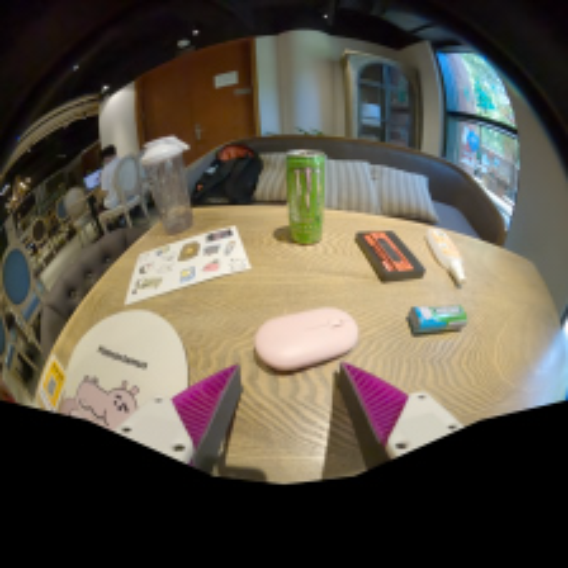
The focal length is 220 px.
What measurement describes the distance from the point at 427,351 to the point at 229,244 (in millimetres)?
343

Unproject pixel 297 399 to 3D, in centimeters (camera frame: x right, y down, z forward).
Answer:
(1.2, 10.4, 18.0)

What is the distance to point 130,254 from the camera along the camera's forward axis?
396 mm

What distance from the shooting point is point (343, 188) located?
97.9cm

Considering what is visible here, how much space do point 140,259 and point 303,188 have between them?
0.333m

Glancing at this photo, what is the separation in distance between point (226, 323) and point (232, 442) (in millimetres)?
137

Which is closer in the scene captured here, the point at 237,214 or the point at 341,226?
the point at 341,226

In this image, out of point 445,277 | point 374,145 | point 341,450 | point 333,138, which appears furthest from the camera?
point 333,138

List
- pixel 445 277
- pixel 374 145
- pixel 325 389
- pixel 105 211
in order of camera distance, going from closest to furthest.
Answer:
pixel 325 389 < pixel 445 277 < pixel 374 145 < pixel 105 211

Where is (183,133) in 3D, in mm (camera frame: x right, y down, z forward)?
(-1418, -2119, 2334)

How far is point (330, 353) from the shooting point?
202 millimetres

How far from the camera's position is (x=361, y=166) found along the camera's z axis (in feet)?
3.460

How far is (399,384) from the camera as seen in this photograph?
180mm

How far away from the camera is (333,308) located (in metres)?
0.260

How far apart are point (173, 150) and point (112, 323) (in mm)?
320

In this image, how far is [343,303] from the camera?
0.870 ft

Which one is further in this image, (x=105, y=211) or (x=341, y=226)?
(x=105, y=211)

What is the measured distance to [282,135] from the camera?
125.1 centimetres

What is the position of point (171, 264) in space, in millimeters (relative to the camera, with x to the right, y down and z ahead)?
(-195, -32, 347)

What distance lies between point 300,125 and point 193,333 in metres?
2.767

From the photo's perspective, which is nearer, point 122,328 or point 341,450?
point 341,450

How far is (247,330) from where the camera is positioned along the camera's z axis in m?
0.241

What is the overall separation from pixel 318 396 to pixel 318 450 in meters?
0.052
